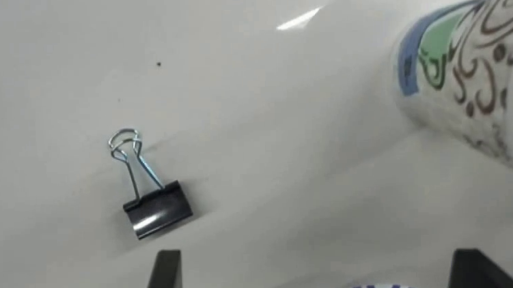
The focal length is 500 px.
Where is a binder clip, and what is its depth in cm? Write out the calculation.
Location: (158, 209)
Opposite edges: (119, 130), (166, 227)
Span in pixels = √((166 - 119)² + (227 - 130)²) = 108 px
True span ≈ 5.6 cm
Depth = focal length × true span / span in pixels = 500 × 5.6 / 108 = 25.9 cm
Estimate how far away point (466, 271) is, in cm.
14.9
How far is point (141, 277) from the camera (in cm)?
28.9
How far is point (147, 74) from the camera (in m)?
0.25
